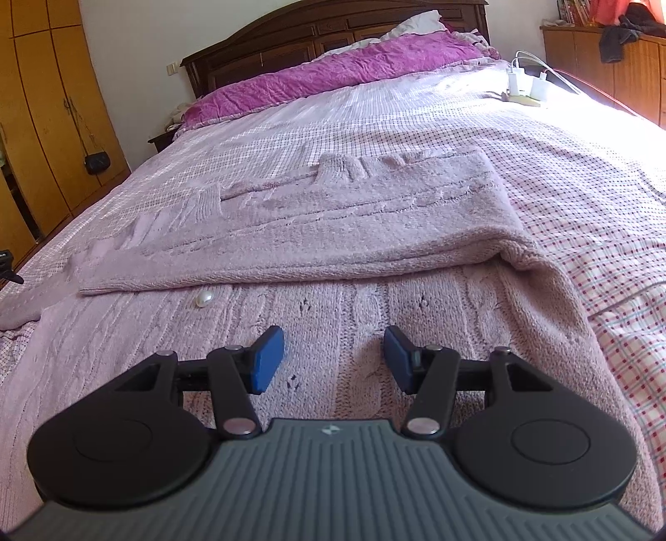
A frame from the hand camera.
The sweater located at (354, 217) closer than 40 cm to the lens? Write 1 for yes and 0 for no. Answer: 1
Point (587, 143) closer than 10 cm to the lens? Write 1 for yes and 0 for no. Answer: 0
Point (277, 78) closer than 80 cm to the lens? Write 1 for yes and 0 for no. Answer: 0
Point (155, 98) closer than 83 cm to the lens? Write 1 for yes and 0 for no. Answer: 0
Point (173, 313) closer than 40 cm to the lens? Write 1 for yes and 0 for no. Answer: 1
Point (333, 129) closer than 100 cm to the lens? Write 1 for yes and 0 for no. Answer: 1
